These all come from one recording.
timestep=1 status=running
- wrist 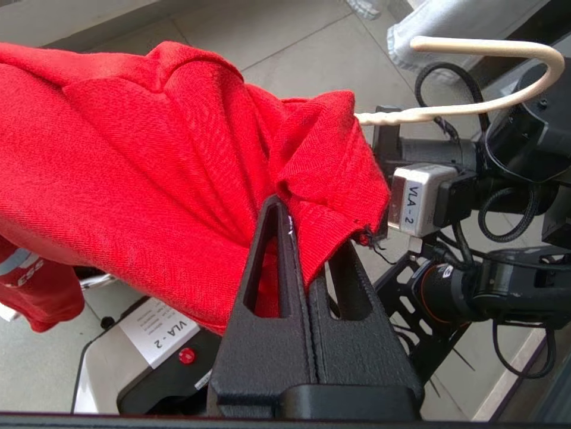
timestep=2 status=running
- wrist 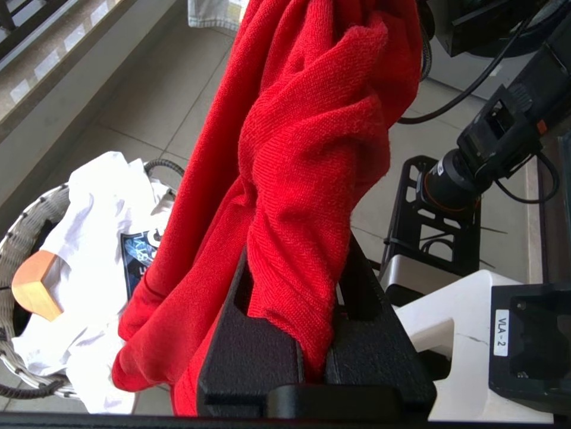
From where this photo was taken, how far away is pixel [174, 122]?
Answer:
1224 mm.
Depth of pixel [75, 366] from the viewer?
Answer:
549 mm.
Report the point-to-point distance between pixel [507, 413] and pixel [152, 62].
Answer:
1393 mm.
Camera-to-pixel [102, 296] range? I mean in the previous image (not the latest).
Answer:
837 mm.
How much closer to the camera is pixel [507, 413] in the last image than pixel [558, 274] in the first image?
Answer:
116 mm.
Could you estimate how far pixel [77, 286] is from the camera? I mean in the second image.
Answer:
611 mm.
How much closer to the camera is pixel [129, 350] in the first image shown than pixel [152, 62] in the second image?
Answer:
708 mm.
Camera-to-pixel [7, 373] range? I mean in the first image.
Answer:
737 mm.
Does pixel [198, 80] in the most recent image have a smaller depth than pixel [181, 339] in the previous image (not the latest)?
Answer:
No.
